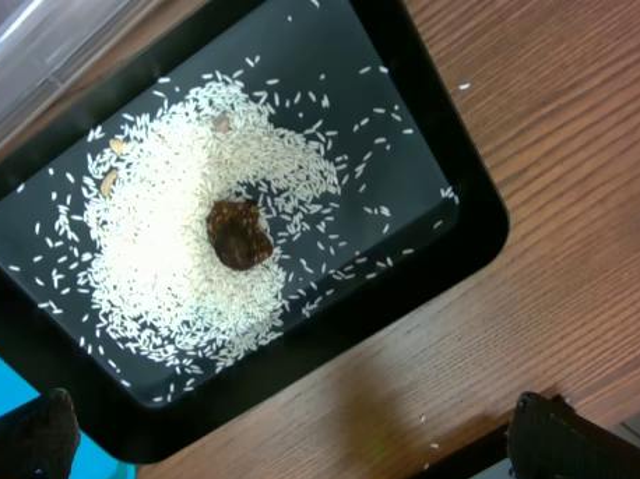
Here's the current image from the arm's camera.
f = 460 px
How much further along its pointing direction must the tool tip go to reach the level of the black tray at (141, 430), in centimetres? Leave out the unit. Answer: 14.9
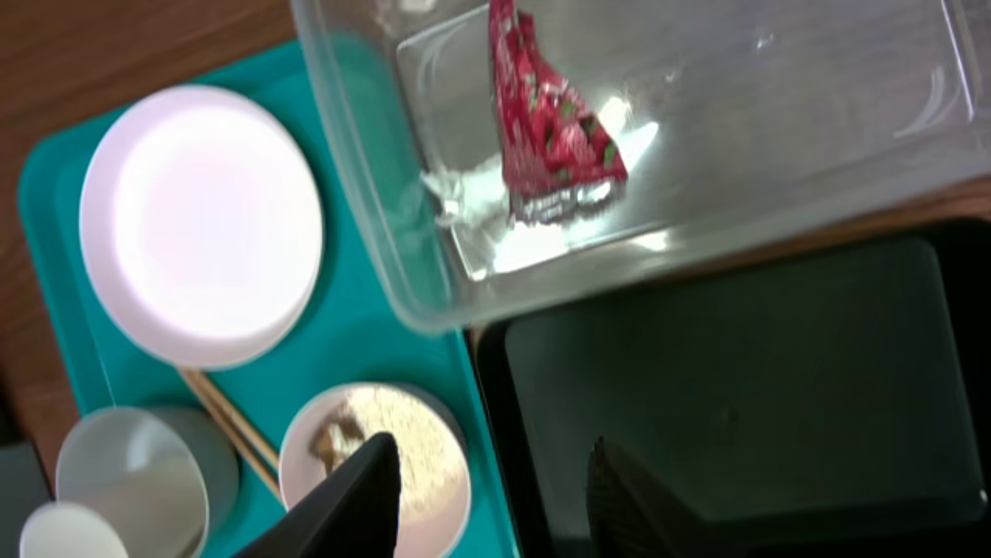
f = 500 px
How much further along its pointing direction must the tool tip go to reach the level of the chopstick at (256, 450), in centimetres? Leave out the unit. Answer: 20.5
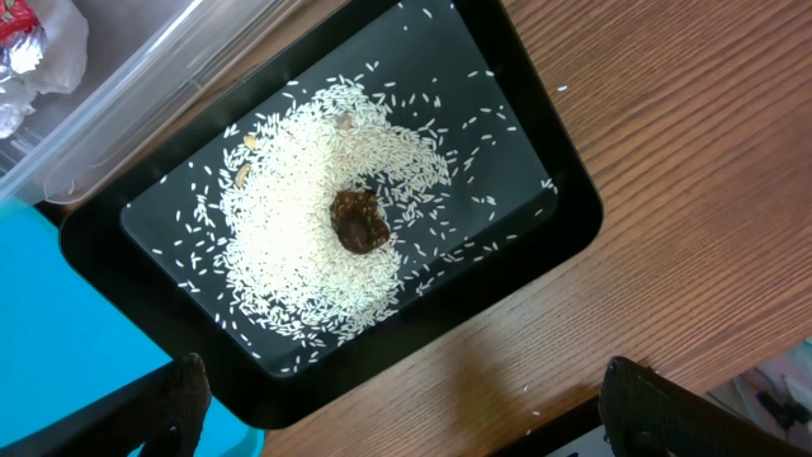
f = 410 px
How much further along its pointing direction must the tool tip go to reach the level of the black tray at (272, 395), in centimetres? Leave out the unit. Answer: 15.2
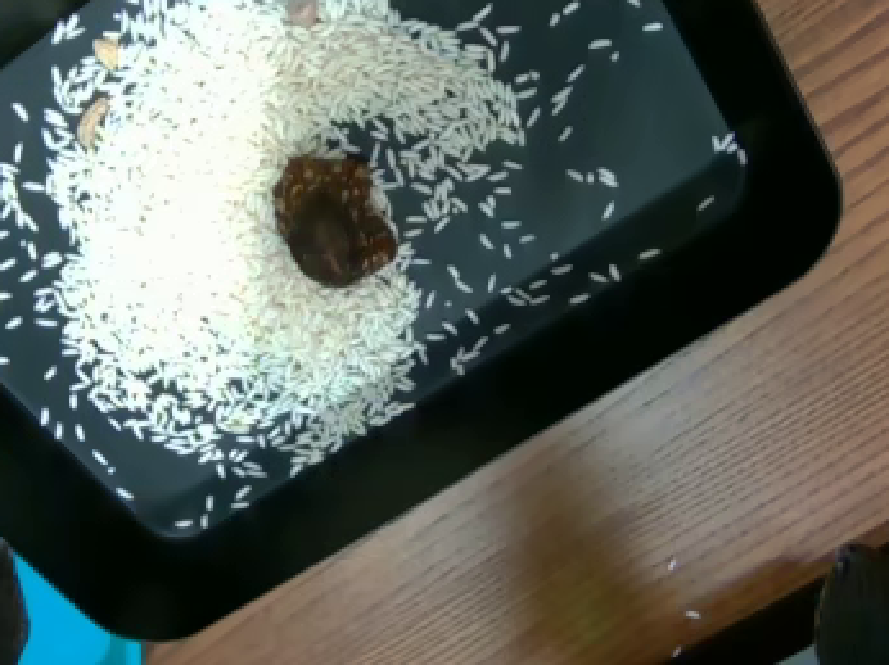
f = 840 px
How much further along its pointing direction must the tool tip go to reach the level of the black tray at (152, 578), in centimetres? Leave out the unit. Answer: 15.6
